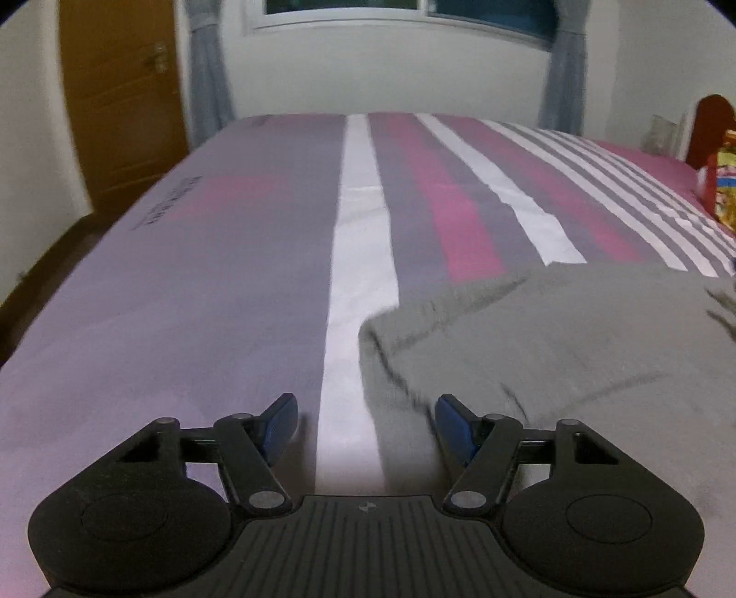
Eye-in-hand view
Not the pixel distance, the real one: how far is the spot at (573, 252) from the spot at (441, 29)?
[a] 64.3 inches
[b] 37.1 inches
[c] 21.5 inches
[a] 64.3 inches
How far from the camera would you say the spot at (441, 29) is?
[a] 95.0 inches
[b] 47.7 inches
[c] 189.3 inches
[b] 47.7 inches
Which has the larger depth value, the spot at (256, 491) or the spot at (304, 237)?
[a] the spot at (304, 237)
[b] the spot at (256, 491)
[a] the spot at (304, 237)
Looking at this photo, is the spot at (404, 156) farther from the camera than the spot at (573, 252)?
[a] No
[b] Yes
[b] Yes
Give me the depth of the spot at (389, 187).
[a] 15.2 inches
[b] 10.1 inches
[a] 15.2 inches
